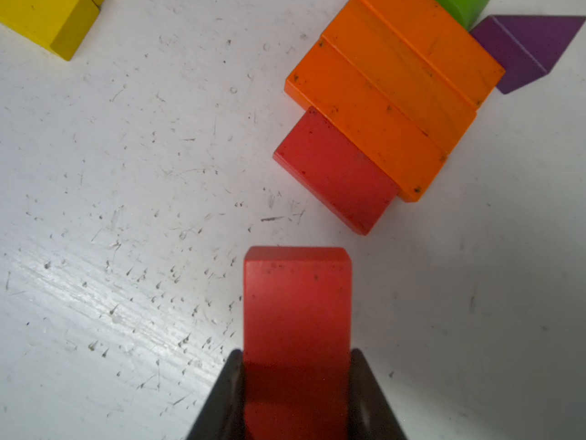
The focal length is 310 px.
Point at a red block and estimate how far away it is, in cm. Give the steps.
Location: (297, 280)
Edges: (243, 357), (349, 358)
Size in pixels = √((349 − 243)² + (358 − 357)²) = 106 px
True size ≈ 2.9 cm
Distance from the camera = focal length × true size / size in pixels = 310 × 2.9 / 106 = 8.5 cm
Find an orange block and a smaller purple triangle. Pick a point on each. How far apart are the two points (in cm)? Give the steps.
Orange block: at (327, 84), depth ≈ 15.6 cm
Smaller purple triangle: at (543, 35), depth ≈ 15.7 cm
Gap in the image plane ≈ 11.3 cm
Depth gap = 15.7 − 15.6 = 0.1 cm
Straight-line distance = √(gap in the image plane² + depth gap²) = √(11.3² + 0.1²) = 11.3 cm
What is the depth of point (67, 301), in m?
0.15
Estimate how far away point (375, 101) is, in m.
0.16
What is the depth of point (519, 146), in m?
0.18
